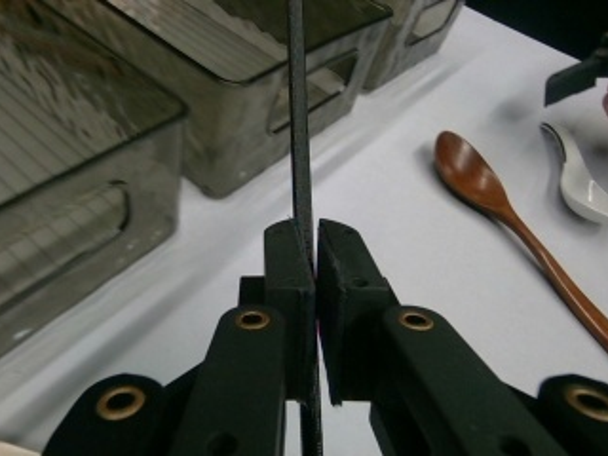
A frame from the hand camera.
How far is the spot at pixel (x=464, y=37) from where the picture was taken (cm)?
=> The depth is 46.1cm.
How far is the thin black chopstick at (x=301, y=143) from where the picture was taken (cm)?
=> The depth is 11.8cm.
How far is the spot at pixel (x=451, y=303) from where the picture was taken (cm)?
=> The depth is 23.3cm.
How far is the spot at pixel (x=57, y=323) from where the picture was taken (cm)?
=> The depth is 17.0cm.
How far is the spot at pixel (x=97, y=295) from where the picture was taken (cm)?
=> The depth is 18.2cm.
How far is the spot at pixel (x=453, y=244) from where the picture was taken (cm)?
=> The depth is 26.1cm.
